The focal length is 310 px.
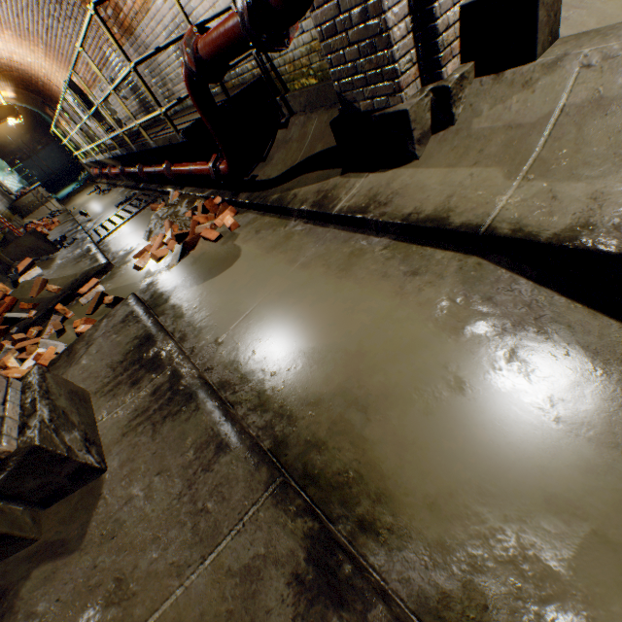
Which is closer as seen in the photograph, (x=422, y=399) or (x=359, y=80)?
(x=422, y=399)

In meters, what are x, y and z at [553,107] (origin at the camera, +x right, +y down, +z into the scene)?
(1.52, -1.28, 1.95)

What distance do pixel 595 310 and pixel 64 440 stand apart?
2734mm

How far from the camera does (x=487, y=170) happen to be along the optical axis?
2057 millimetres

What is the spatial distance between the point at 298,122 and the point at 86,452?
4.01 metres

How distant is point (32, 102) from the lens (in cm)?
1658

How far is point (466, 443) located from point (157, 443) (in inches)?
62.1

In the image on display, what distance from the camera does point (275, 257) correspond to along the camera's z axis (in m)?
2.85

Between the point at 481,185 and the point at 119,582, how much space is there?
9.13ft

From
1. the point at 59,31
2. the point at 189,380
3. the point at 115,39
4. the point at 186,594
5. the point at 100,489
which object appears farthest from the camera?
the point at 59,31

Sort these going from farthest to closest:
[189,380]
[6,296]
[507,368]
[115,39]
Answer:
[6,296] > [115,39] > [189,380] > [507,368]

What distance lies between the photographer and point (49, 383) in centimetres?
196

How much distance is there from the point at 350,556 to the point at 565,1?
4045 millimetres

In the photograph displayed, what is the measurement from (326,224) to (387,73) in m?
1.19

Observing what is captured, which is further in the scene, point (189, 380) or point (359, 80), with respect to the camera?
point (359, 80)

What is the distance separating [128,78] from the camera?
7.11m

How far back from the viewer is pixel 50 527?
58.2 inches

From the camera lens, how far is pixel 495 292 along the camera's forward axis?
169 cm

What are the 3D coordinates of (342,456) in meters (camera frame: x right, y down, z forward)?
(0.15, 0.67, 1.43)

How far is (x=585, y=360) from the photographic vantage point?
139 centimetres

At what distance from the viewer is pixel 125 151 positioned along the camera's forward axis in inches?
251

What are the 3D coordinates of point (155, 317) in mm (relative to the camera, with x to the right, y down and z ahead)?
(-1494, 61, 2998)

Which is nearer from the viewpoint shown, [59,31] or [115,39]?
[115,39]
